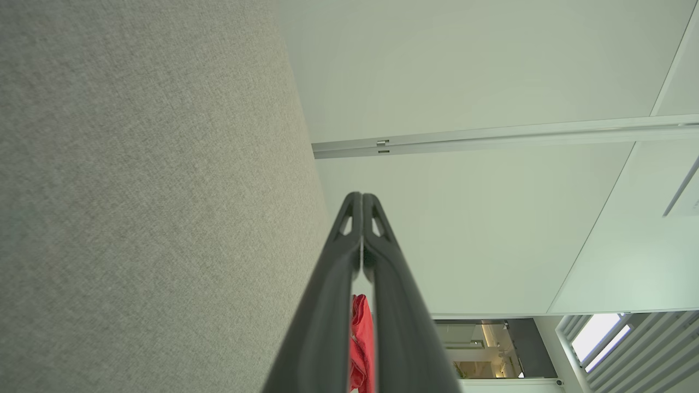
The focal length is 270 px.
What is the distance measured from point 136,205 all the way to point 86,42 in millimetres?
82

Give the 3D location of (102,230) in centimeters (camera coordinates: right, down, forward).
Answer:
(-12.3, 2.1, 12.6)

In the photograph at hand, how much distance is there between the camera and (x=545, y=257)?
102.2 cm

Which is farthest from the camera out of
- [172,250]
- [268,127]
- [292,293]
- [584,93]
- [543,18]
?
[584,93]

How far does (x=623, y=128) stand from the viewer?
0.710m

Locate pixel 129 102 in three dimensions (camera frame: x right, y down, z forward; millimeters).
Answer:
(-119, -46, 137)

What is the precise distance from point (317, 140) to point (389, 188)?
0.954 feet

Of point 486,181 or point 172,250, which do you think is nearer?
point 172,250

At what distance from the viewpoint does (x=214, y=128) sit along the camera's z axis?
20.2 cm

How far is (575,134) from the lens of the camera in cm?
73.2

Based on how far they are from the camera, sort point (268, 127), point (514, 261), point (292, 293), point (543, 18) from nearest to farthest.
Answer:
point (268, 127), point (292, 293), point (543, 18), point (514, 261)

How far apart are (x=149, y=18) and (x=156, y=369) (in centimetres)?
21.0

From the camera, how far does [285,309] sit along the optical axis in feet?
1.005

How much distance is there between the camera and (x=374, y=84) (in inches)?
27.28

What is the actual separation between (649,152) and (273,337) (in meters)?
1.101

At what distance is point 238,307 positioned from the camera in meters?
0.226

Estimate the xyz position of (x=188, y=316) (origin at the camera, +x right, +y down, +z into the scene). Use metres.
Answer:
(-0.110, 0.087, 0.175)

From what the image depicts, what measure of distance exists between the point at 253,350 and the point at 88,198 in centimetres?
19.6

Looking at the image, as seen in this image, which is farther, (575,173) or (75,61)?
(575,173)

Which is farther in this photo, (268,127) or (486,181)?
(486,181)

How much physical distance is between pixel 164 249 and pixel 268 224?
0.404ft

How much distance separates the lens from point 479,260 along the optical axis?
3.508 ft

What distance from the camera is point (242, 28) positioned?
24.4 centimetres
